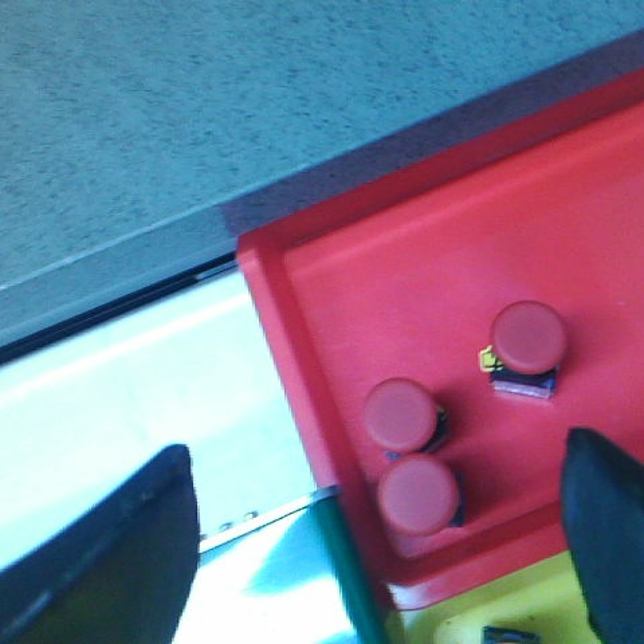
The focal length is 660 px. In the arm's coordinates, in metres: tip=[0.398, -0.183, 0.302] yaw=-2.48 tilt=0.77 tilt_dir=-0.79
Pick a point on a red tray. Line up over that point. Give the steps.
Red tray: pixel (639, 207)
Spot straight below the gripper: (448, 558)
Gap right in the image ≈ 0.134 m
Gap up in the image ≈ 0.205 m
Image right, in the arm's axes = (cos(yaw), sin(yaw)) = (cos(-2.48), sin(-2.48)) = (-0.789, -0.614)
Image up, in the arm's axes = (-sin(yaw), cos(yaw)) = (0.614, -0.789)
Move = gap right × image right + gap up × image up = 0.134 × (-0.789, -0.614) + 0.205 × (0.614, -0.789) = (0.020, -0.244) m
Target = tip + move = (0.398, -0.183) + (0.020, -0.244) = (0.418, -0.427) m
Distance to move = √(0.020² + (-0.244)²) = 0.245 m
Lined up before the move (within 0.02 m)? 0.245 ≥ 0.02, so no
